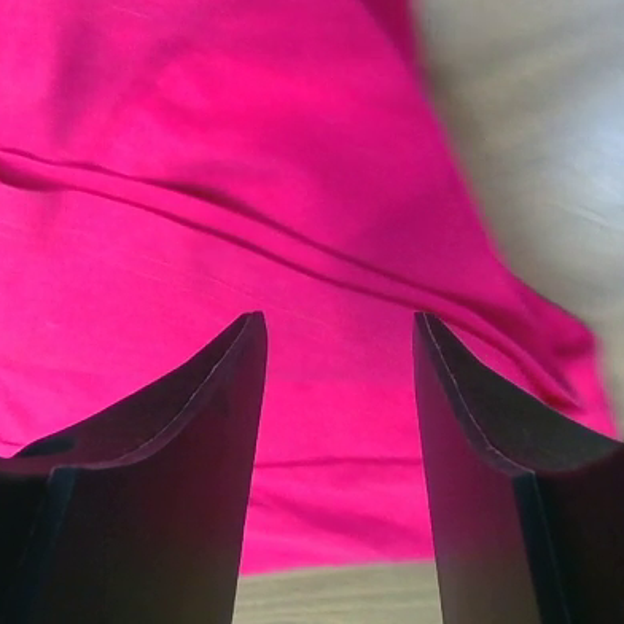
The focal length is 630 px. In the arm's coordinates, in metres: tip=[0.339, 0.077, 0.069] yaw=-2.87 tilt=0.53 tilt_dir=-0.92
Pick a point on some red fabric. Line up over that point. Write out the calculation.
Red fabric: at (169, 131)
Spot straight below the gripper: (374, 254)
Offset right in the image ≈ -0.062 m
Offset up in the image ≈ 0.036 m
Image right, in the arm's axes = (cos(yaw), sin(yaw)) = (cos(-2.87), sin(-2.87)) = (-0.963, -0.268)
Image up, in the arm's axes = (-sin(yaw), cos(yaw)) = (0.268, -0.963)
Move = offset right × image right + offset up × image up = -0.062 × (-0.963, -0.268) + 0.036 × (0.268, -0.963) = (0.069, -0.018) m
Goal = tip + move = (0.339, 0.077) + (0.069, -0.018) = (0.408, 0.059) m
Length of the move = √(0.069² + (-0.018)²) = 0.071 m
Lined up before the move (within 0.02 m)? 0.071 ≥ 0.02, so no
